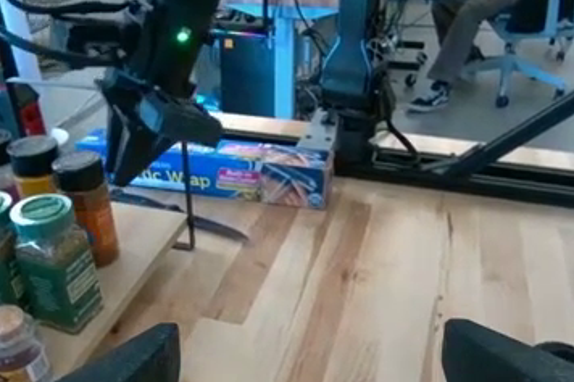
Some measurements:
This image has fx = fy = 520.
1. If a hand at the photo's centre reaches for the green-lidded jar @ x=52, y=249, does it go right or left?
left
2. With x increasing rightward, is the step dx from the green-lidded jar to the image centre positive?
yes
